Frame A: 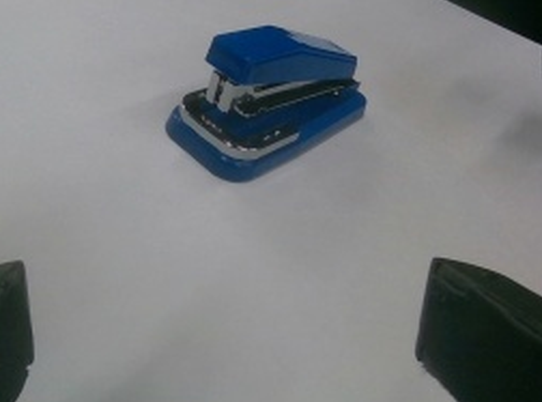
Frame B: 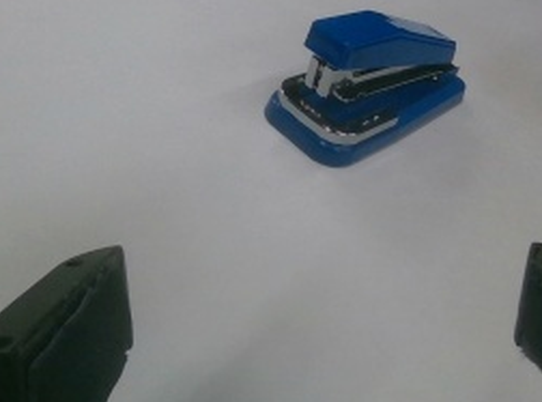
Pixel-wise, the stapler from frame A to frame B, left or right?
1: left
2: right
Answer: 2
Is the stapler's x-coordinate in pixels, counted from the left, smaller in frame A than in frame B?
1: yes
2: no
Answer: 1
